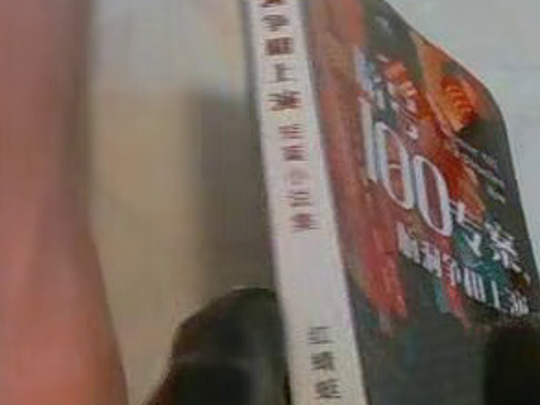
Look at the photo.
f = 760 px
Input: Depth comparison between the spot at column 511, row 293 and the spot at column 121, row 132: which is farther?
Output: That's the spot at column 121, row 132.
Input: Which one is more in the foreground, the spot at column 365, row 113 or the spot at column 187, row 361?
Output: That would be the spot at column 187, row 361.
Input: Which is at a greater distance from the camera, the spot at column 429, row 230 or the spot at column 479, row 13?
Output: The spot at column 479, row 13 is further.
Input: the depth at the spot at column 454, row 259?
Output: 17.0cm, roughly.
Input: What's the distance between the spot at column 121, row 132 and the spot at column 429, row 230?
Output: Roughly 11.1cm.
